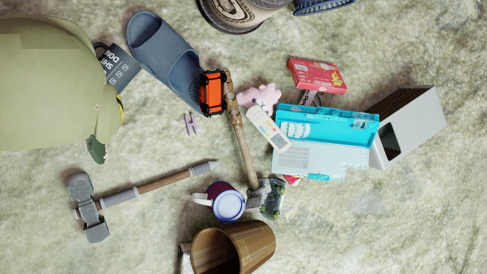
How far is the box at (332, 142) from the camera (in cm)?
81.4
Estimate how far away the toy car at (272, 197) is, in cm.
86.2
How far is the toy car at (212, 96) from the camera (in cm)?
71.5
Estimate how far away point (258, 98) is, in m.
0.78
